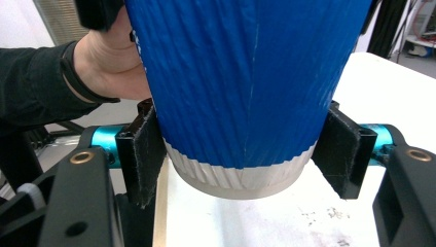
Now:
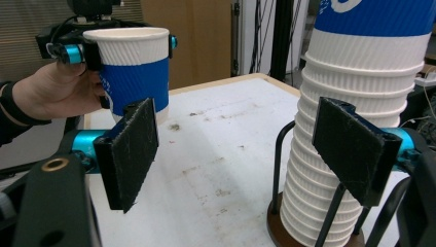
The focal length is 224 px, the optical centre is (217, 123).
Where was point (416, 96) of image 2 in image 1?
out of view
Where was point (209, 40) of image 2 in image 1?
hidden
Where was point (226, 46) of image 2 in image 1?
hidden
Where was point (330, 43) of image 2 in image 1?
out of view
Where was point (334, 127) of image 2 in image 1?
on the gripper
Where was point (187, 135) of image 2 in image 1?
hidden
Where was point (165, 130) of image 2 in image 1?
hidden
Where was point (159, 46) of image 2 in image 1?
out of view
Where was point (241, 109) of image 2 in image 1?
[349, 97]
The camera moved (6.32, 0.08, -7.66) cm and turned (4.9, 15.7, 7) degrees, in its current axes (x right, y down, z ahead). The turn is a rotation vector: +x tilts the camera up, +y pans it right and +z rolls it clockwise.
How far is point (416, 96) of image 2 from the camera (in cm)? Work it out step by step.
Match in image 1: out of view, so can't triangulate
Estimated depth: about 130.5 cm
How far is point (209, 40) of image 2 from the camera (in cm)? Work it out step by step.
Match in image 1: hidden, so can't triangulate
Estimated depth: about 191.9 cm
